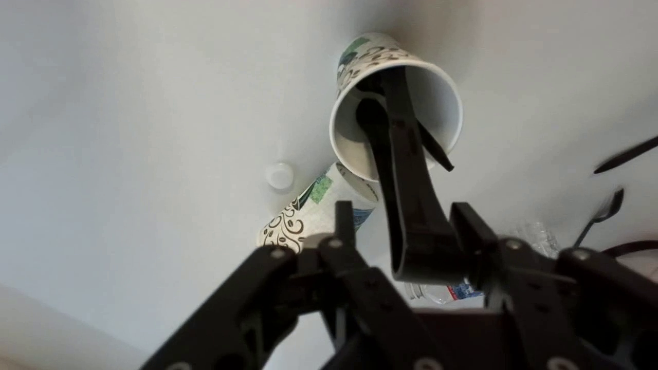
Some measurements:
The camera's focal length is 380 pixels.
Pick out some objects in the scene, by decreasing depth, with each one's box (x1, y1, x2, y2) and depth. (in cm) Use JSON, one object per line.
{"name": "clear plastic bottle", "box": [405, 221, 561, 304], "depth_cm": 45.0}
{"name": "white bottle cap", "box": [265, 163, 294, 190], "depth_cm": 40.0}
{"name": "patterned paper cup", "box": [257, 163, 378, 252], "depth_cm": 36.2}
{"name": "patterned paper cup", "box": [330, 33, 463, 181], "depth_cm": 25.8}

